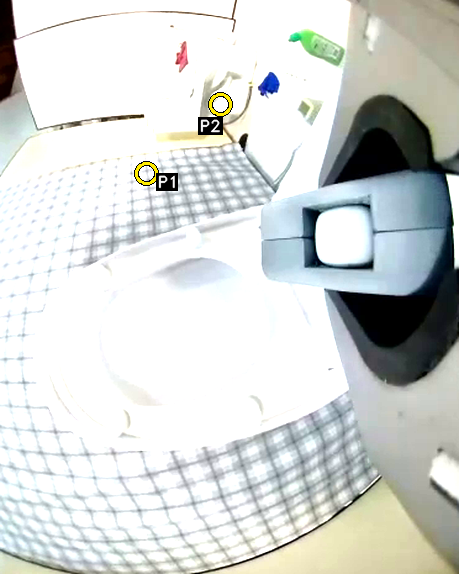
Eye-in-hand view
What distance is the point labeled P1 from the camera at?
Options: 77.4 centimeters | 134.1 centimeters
77.4 centimeters
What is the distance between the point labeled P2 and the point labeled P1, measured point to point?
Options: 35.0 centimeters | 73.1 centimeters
73.1 centimeters
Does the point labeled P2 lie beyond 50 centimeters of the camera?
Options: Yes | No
Yes
